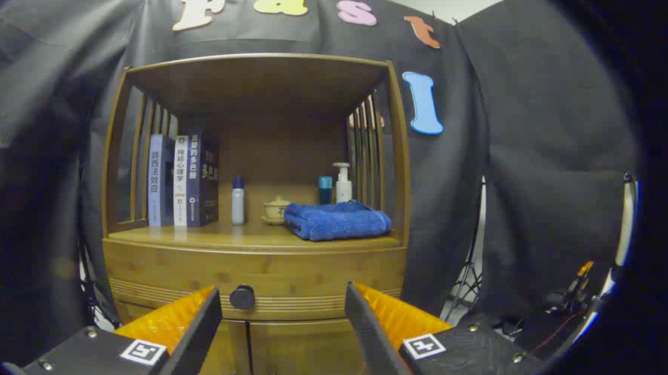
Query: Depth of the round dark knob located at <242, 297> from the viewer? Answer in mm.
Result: 294
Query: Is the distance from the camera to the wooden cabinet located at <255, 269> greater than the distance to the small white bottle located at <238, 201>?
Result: no
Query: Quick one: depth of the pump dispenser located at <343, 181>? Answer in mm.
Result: 665
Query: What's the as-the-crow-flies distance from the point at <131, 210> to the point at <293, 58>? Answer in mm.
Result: 488
